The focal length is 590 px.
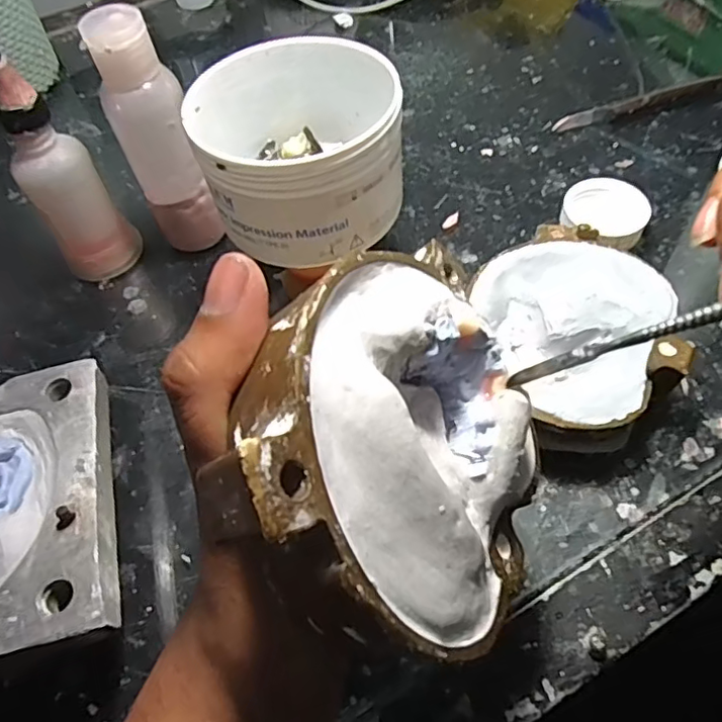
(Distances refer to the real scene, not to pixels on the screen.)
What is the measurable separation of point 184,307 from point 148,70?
11.8 cm

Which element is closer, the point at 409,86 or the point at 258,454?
the point at 258,454

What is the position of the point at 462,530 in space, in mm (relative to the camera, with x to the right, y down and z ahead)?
(23, 38, 133)

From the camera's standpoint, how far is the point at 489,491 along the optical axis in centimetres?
15.8

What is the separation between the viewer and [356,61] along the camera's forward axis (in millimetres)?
274

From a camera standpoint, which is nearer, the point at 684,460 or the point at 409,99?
the point at 684,460

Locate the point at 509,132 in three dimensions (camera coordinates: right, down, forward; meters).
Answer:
(0.098, -0.151, 0.392)

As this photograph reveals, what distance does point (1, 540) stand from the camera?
0.214 m

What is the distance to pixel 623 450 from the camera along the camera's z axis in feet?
0.859

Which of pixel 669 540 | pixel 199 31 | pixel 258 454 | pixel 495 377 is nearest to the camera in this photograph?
pixel 258 454

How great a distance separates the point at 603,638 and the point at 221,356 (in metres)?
0.184

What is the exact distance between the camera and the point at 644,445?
0.864 ft

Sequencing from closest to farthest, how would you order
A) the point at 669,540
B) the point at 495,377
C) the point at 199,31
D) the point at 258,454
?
the point at 258,454 < the point at 495,377 < the point at 669,540 < the point at 199,31

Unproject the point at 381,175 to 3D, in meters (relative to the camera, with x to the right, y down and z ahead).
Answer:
(0.009, -0.079, 0.251)

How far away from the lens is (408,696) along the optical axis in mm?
219

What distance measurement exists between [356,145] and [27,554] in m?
0.195

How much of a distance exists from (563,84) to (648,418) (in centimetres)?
26.9

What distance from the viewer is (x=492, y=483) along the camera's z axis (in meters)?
0.158

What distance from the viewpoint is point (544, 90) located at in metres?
0.420

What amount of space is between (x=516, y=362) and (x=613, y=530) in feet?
0.265

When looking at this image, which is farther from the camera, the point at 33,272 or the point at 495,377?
the point at 33,272

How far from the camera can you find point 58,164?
28.8 centimetres

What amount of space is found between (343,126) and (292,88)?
0.101ft
